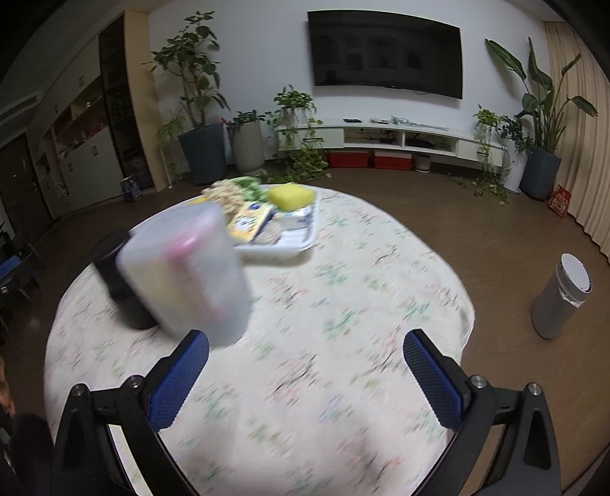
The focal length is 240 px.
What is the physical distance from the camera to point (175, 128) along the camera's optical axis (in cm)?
176.6

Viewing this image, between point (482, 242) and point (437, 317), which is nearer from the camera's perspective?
point (437, 317)

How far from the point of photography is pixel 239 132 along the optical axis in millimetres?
1652

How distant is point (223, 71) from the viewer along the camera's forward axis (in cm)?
159.6

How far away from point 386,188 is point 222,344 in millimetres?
1587

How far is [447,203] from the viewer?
1.371 metres

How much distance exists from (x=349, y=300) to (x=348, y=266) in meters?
0.059

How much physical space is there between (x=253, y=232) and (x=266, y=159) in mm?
1836

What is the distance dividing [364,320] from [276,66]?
2.148 m

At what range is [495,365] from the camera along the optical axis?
53.1cm

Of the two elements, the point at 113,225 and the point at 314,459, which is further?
the point at 113,225

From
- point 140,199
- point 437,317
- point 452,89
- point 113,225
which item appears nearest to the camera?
point 437,317

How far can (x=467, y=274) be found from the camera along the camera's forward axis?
0.870 m

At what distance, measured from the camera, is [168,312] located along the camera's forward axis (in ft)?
0.645

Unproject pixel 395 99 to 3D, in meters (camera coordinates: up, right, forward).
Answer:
(1.299, 0.771, 1.647)

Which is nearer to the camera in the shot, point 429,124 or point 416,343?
point 416,343

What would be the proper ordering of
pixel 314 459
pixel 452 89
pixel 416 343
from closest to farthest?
pixel 416 343
pixel 314 459
pixel 452 89

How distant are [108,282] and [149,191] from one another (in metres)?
2.534

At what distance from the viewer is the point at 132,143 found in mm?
1822

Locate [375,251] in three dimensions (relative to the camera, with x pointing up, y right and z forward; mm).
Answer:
(-5, 101, 326)

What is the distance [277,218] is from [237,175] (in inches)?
72.78

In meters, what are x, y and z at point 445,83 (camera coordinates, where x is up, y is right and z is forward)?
(1.445, 1.200, 1.402)

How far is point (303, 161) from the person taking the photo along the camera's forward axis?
5.629 ft
